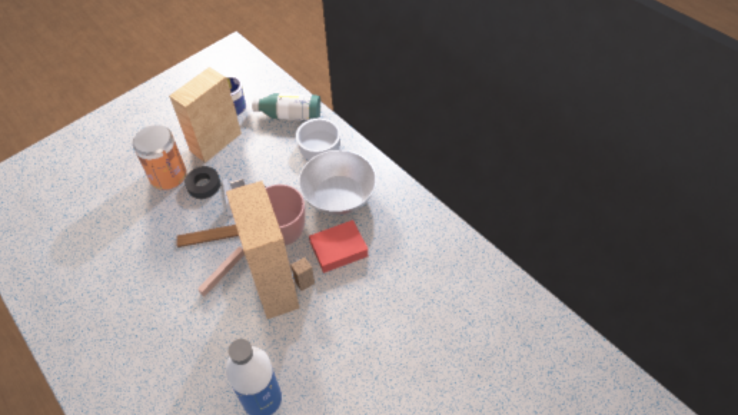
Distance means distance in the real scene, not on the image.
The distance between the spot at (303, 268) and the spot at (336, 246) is 83 mm.
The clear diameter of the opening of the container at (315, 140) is 78 mm.
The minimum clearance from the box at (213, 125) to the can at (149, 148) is 31 mm.
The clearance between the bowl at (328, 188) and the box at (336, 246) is 13 mm.
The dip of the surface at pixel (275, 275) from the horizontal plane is 90°.
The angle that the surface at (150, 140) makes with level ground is 0°.
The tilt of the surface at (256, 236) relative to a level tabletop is 0°.
